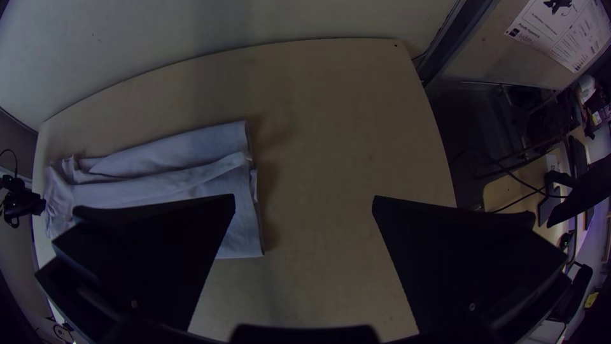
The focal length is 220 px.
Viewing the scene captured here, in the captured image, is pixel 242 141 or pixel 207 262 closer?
pixel 207 262

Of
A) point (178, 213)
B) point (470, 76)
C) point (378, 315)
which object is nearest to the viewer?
point (178, 213)

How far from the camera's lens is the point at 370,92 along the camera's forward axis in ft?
1.164

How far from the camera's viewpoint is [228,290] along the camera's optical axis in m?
0.252

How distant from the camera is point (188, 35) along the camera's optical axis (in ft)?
1.101

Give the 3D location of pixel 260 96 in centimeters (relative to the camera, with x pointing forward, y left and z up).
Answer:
(34.6, 7.1, 7.9)

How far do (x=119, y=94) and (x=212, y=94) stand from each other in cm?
25.5

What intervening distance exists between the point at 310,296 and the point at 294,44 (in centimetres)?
42.3

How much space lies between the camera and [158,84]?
0.354 metres

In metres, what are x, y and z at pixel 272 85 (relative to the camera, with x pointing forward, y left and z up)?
(0.353, 0.053, 0.100)

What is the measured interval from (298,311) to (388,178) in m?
0.240

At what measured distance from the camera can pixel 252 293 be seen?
25.3 cm

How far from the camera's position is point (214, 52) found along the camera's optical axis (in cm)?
39.0

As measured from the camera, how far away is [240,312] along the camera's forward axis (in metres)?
0.242

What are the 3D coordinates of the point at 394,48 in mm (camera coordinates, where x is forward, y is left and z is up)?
(391, -185, 198)

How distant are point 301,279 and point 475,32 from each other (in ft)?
2.064

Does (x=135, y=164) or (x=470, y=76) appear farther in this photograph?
(x=470, y=76)

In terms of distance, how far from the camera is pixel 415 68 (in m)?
0.519

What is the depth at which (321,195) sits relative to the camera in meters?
0.301

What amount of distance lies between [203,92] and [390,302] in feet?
1.519

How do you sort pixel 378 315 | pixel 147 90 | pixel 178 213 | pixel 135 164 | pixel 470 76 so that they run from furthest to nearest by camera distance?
pixel 470 76, pixel 147 90, pixel 135 164, pixel 378 315, pixel 178 213

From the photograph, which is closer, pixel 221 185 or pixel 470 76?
pixel 221 185

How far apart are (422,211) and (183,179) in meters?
0.313
